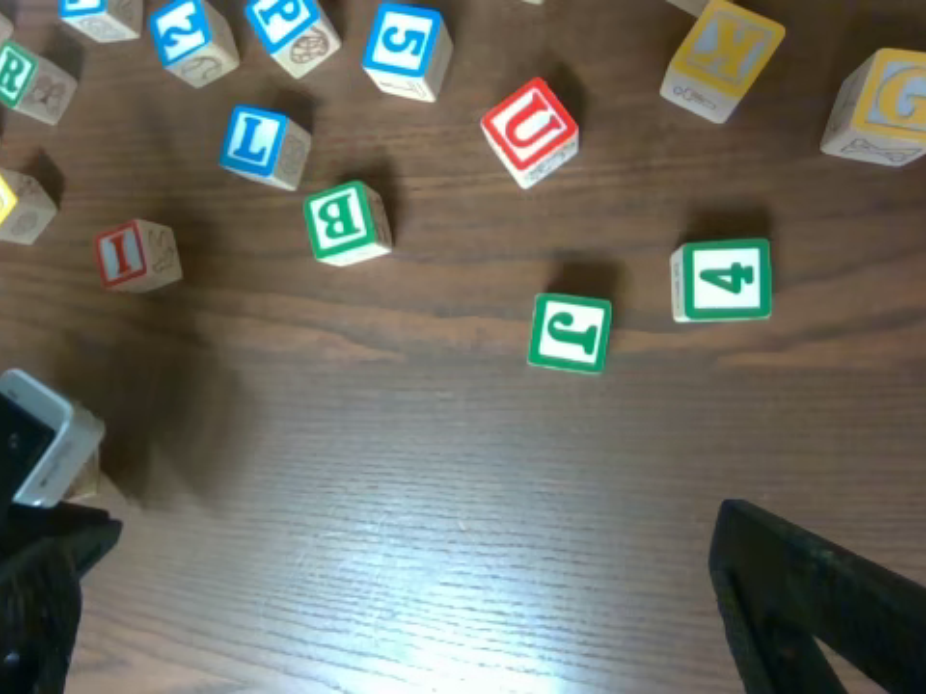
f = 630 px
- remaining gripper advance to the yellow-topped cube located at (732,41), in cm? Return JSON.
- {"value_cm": 19.2}
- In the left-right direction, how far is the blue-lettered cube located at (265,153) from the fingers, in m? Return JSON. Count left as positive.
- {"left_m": 0.052}
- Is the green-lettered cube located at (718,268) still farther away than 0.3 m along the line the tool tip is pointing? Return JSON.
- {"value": false}
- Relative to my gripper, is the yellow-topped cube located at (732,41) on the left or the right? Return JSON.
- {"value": "right"}
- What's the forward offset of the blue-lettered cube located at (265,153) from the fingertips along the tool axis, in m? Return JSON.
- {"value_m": 0.235}
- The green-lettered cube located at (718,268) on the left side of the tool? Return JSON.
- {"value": false}
